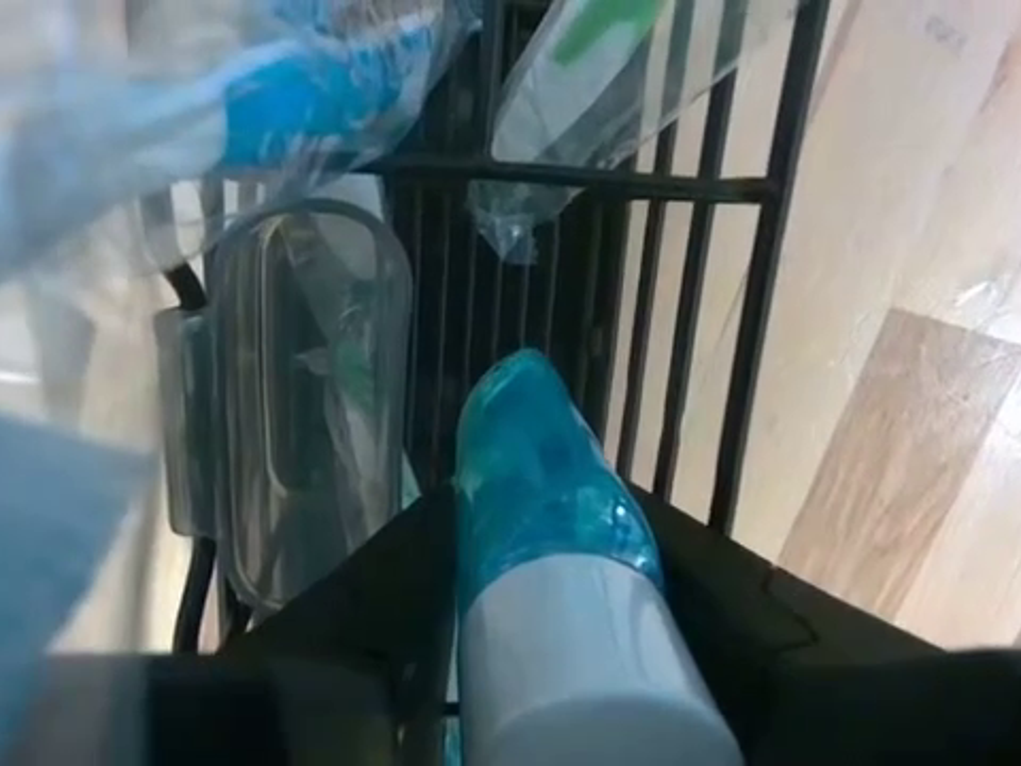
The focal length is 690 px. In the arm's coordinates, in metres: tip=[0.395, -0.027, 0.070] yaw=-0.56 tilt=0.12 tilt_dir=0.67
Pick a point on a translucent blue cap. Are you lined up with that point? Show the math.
Translucent blue cap: at (547, 494)
Spot straight below the gripper: (535, 509)
Offset right in the picture ≈ -0.002 m
Offset up in the picture ≈ 0.013 m
Picture right, in the arm's axes = (cos(yaw), sin(yaw)) = (cos(-0.56), sin(-0.56)) = (0.847, -0.531)
Picture up, in the arm's axes = (-sin(yaw), cos(yaw)) = (0.531, 0.847)
Move = offset right × picture right + offset up × picture up = -0.002 × (0.847, -0.531) + 0.013 × (0.531, 0.847) = (0.005, 0.012) m
New position = tip + move = (0.395, -0.027) + (0.005, 0.012) = (0.400, -0.015) m
Length of the move = √(0.005² + 0.012²) = 0.013 m
Lined up (within 0.02 m)? 0.013 < 0.02, so yes
